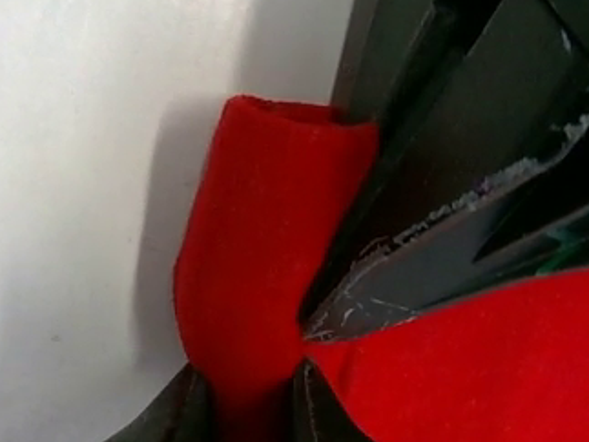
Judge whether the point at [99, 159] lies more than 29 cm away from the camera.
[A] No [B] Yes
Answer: [A] No
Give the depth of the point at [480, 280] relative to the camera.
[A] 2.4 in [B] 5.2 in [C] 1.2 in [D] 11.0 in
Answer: [B] 5.2 in
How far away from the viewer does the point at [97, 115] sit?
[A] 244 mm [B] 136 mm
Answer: [B] 136 mm
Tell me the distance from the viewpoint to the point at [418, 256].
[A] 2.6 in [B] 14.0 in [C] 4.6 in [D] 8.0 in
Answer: [C] 4.6 in
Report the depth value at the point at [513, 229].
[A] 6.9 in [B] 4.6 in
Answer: [B] 4.6 in
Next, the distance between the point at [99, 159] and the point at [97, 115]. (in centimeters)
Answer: 0.8 cm
